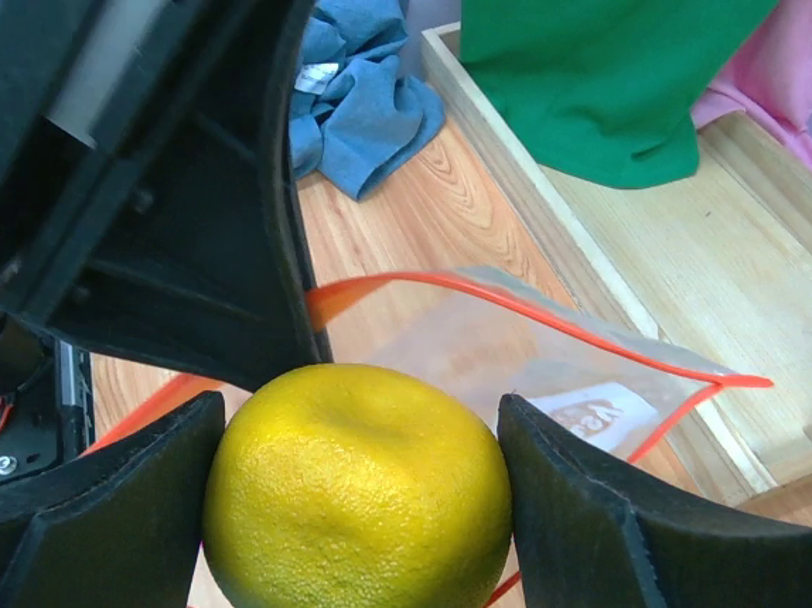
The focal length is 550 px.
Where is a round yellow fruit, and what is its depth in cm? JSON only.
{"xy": [358, 508], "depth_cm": 10.9}
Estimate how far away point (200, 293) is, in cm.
13.3
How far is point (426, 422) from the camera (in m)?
0.130
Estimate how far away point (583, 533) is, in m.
0.086
